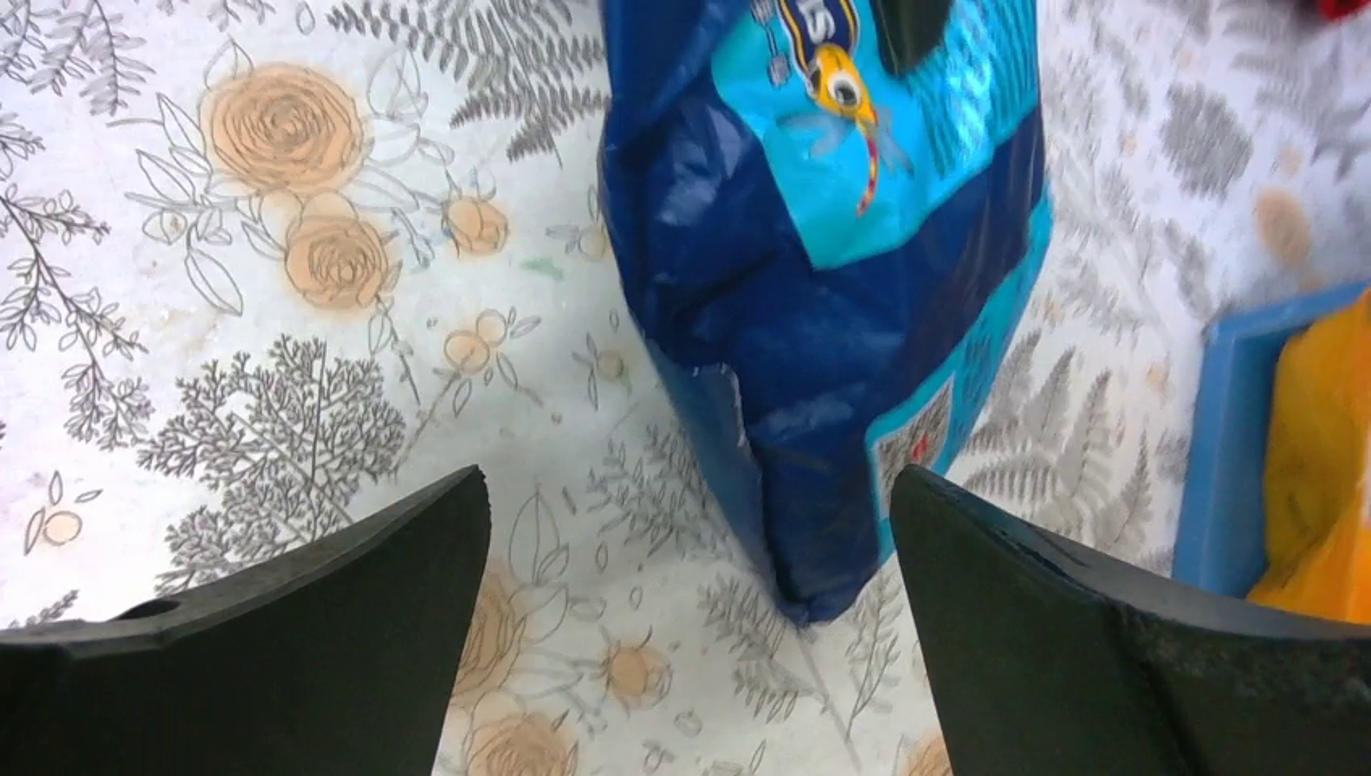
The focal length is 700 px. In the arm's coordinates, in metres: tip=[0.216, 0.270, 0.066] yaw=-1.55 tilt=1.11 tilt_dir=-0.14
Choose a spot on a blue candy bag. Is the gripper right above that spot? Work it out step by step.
Blue candy bag: at (825, 189)
Spot straight below the gripper: (625, 500)
Error right in the image ≈ 0.014 m
Error up in the image ≈ 0.050 m
Image right, in the arm's axes = (cos(yaw), sin(yaw)) = (cos(-1.55), sin(-1.55)) = (0.021, -1.000)
Image up, in the arm's axes = (-sin(yaw), cos(yaw)) = (1.000, 0.021)
Move = error right × image right + error up × image up = 0.014 × (0.021, -1.000) + 0.050 × (1.000, 0.021) = (0.050, -0.013) m
Goal = tip + move = (0.216, 0.270) + (0.050, -0.013) = (0.266, 0.257) m
Distance to move = √(0.050² + (-0.013)²) = 0.052 m
Lined up (within 0.02 m)? 0.052 ≥ 0.02, so no
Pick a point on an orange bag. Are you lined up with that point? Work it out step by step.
Orange bag: at (1316, 582)
Spot straight below the gripper: (625, 500)
Error right in the image ≈ 0.223 m
Error up in the image ≈ -0.026 m
Image right, in the arm's axes = (cos(yaw), sin(yaw)) = (cos(-1.55), sin(-1.55)) = (0.021, -1.000)
Image up, in the arm's axes = (-sin(yaw), cos(yaw)) = (1.000, 0.021)
Move = error right × image right + error up × image up = 0.223 × (0.021, -1.000) + (-0.026) × (1.000, 0.021) = (-0.021, -0.224) m
Goal = tip + move = (0.216, 0.270) + (-0.021, -0.224) = (0.195, 0.046) m
Distance to move = √((-0.021)² + (-0.224)²) = 0.225 m
Lined up (within 0.02 m)? 0.225 ≥ 0.02, so no
